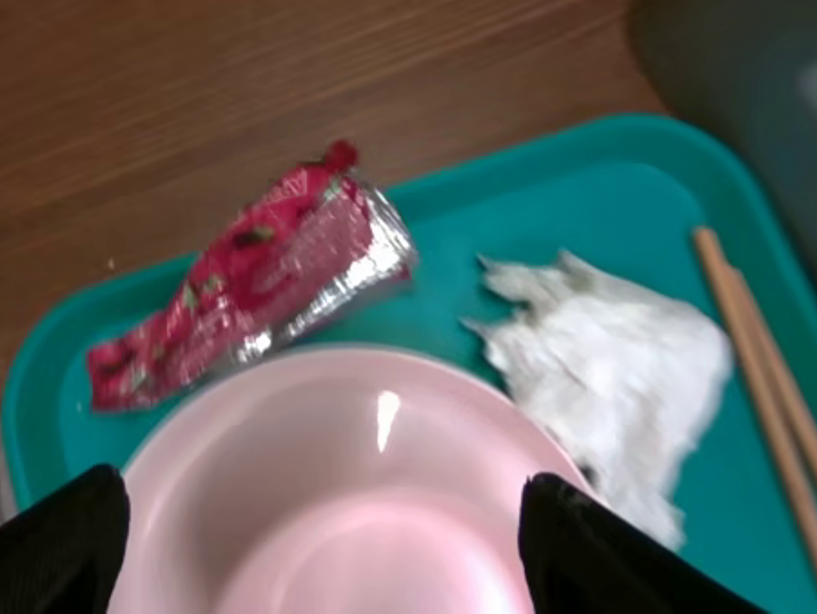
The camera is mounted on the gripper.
- Estimate the left/right move needed to align the gripper with the round plate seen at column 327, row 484. Answer in centimeters. Answer in a sentence.
- The horizontal offset in the image from the tool tip to the round plate is 0.1 centimetres right.
- The wrapper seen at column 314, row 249 within 8.6 centimetres of the fingers' ends?
- no
- Robot self-check: advance 4 centimetres in gripper direction; still short of the round plate?
- yes
